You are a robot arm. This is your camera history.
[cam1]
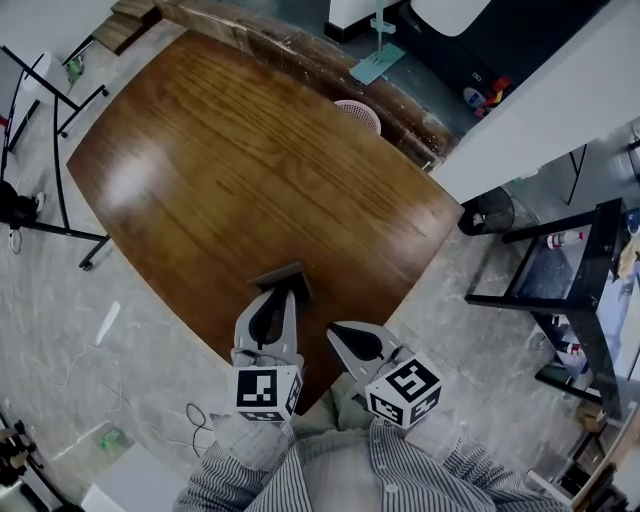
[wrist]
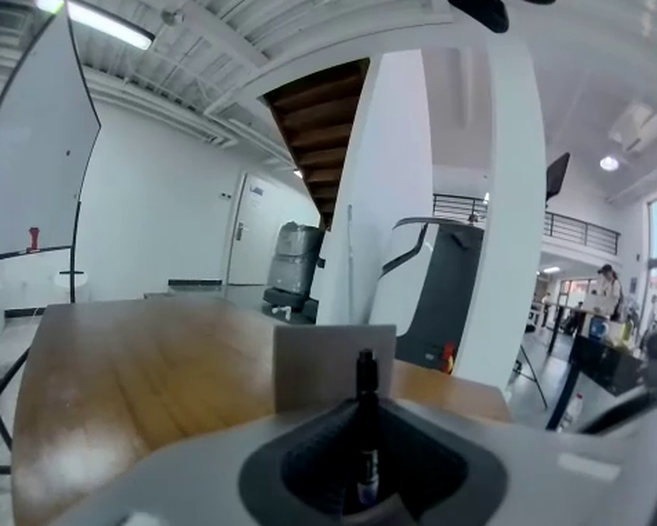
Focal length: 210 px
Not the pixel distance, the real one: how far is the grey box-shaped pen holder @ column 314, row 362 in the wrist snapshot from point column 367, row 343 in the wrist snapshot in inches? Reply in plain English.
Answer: Between the grey box-shaped pen holder @ column 314, row 362 in the wrist snapshot and point column 367, row 343 in the wrist snapshot, the distance is 1.4 in.
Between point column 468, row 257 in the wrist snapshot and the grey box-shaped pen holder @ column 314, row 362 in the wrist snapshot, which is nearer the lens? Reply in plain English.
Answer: In the depth comparison of the grey box-shaped pen holder @ column 314, row 362 in the wrist snapshot and point column 468, row 257 in the wrist snapshot, the closer one is the grey box-shaped pen holder @ column 314, row 362 in the wrist snapshot.
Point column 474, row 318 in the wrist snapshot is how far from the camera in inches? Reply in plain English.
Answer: Point column 474, row 318 in the wrist snapshot sits 25.1 in from the camera.
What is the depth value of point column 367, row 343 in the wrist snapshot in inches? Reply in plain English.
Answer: The camera is separated from point column 367, row 343 in the wrist snapshot by 4.7 in.
